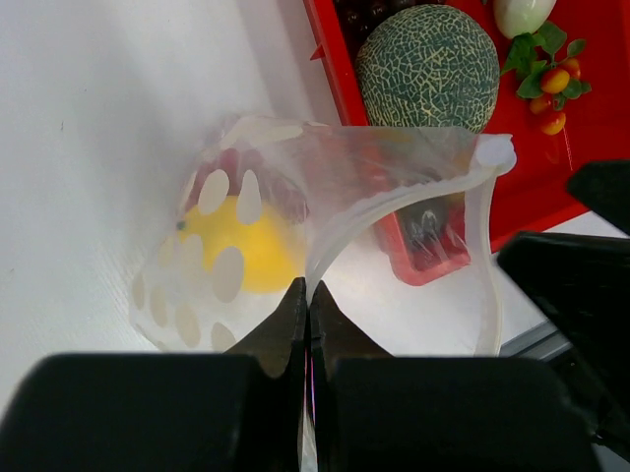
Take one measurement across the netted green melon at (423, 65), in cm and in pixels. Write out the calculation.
Real size ≈ 10.6 cm
Edge pixels: (357, 61), (499, 71)
Size in pixels = √((499 - 357)² + (71 - 61)²) = 142 px
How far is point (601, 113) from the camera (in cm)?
39.5
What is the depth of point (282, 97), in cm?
35.8
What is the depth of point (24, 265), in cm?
32.5
